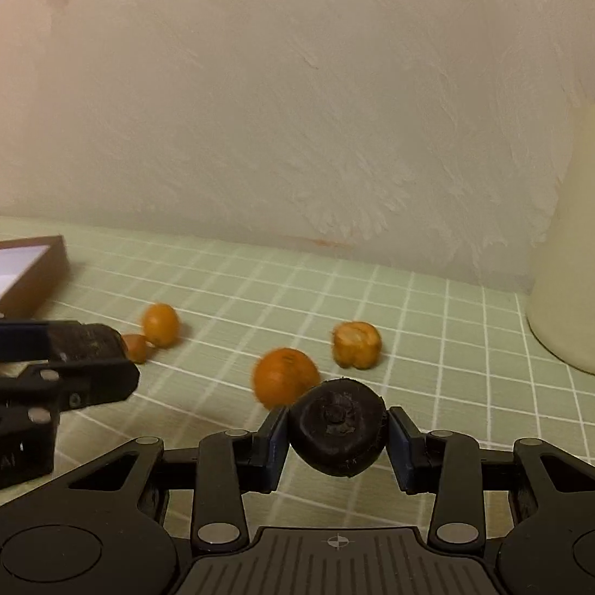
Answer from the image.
Would getting the large orange at x=285, y=373 to the dark round fruit at x=337, y=424 involve moving it closer to the camera or farther from the camera?
closer
With an aperture of 80 mm, is the gripper too narrow for the dark round fruit at x=337, y=424? (Y/N)
N
